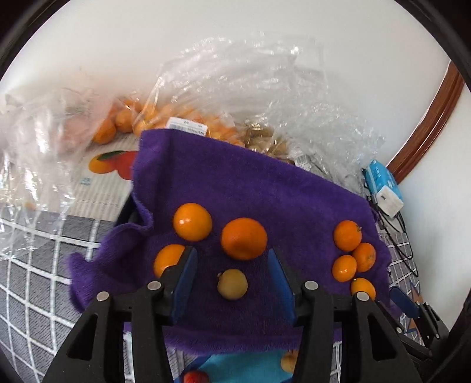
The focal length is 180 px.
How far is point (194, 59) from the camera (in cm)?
18.6
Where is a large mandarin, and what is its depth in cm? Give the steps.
Pixel: (243, 238)
Edges: (220, 236), (267, 242)
Span in pixels = sqrt((267 - 220)^2 + (242 - 236)^2) = 47 px
Real span ≈ 4.2 cm
Depth = focal length * real span / span in pixels = 180 * 4.2 / 47 = 16.1 cm
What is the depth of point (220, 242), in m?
0.17
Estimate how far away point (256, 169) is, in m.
0.22
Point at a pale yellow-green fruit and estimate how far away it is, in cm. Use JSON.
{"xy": [232, 283], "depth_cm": 13.5}
